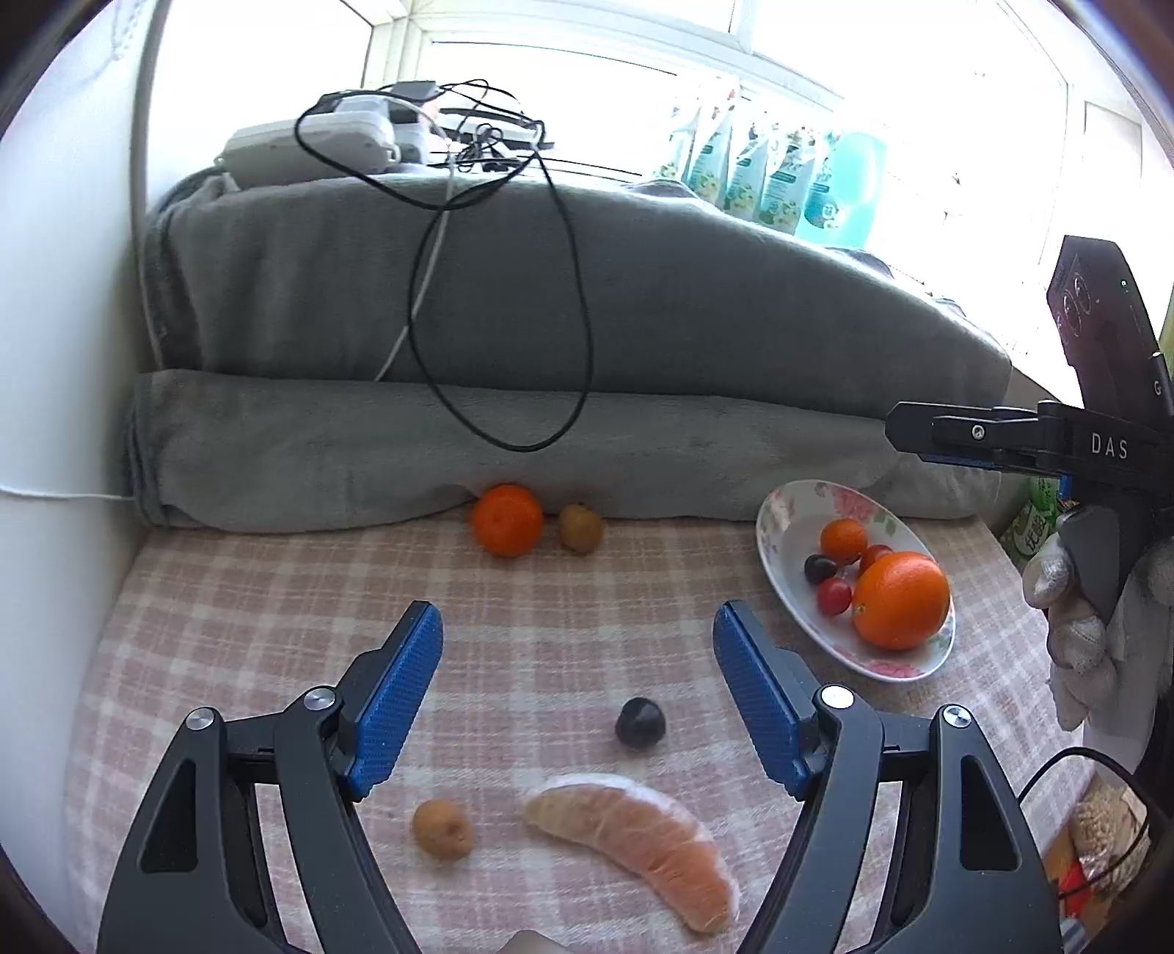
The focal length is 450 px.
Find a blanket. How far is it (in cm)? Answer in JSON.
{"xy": [661, 441], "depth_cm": 28.4}
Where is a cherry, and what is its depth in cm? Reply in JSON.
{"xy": [819, 567], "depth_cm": 27.3}
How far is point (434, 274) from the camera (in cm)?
23.4
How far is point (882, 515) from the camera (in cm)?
31.6
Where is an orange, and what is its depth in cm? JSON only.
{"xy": [899, 600], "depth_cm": 21.4}
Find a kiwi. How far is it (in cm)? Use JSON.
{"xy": [580, 527], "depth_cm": 27.0}
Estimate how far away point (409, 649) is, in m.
0.090
